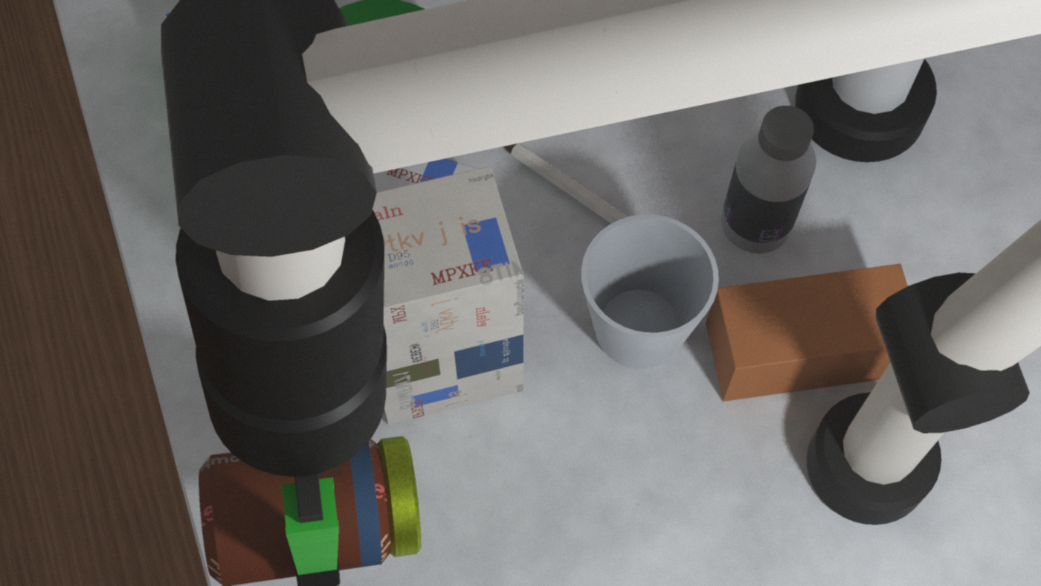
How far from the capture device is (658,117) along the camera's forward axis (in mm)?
918

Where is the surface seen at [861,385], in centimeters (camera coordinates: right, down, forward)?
(21.1, 5.7, 83.5)

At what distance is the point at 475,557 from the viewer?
788 millimetres

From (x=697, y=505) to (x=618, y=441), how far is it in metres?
0.06

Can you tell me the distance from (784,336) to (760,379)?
0.103ft

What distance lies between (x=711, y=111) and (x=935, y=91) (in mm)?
147

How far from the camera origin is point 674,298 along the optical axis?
0.85 metres

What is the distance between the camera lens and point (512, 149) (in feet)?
2.94

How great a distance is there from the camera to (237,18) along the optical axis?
373mm

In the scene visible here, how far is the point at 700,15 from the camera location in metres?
0.36

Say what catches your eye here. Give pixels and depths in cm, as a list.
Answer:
- box (449, 295): 68.4 cm
- cup (647, 288): 85.6 cm

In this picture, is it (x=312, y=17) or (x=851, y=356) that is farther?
(x=851, y=356)

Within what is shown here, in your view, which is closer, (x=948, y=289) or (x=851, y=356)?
(x=948, y=289)

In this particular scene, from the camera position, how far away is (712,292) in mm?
777

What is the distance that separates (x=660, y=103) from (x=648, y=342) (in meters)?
0.41

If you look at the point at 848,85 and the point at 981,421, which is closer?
the point at 981,421

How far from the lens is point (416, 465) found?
81.2cm

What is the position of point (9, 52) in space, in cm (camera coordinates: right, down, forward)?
(-77.4, -36.4, 204.2)
